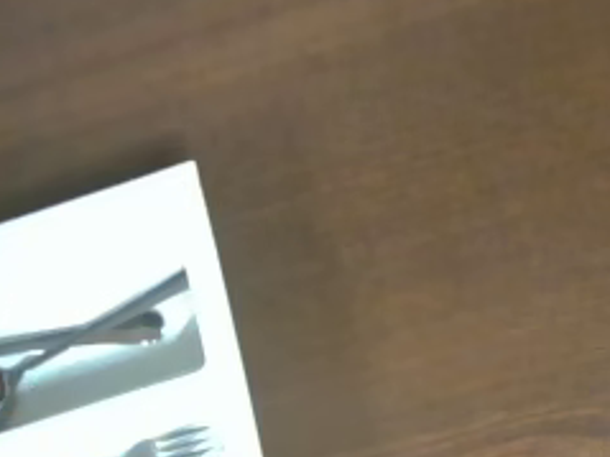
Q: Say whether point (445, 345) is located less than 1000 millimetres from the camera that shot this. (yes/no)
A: Yes
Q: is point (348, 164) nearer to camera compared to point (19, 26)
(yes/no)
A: Yes
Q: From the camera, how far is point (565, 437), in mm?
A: About 436 millimetres
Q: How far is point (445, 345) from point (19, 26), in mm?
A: About 364 millimetres
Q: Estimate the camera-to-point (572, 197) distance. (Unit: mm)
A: About 464 millimetres
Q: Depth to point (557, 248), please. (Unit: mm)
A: About 460 millimetres
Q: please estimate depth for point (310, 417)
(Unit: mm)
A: About 485 millimetres
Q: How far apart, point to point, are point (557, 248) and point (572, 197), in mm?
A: About 32 millimetres
